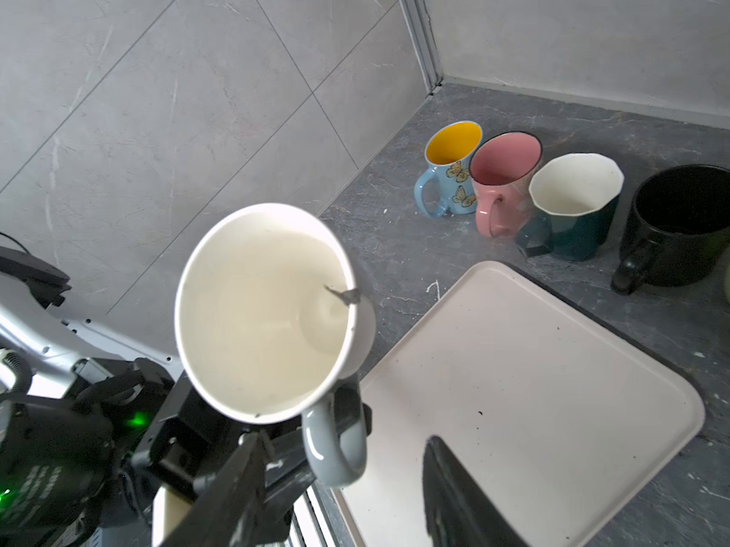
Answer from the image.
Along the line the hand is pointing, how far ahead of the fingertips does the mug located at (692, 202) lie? 25.3 cm
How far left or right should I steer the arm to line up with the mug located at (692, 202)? 37.0 cm to the right
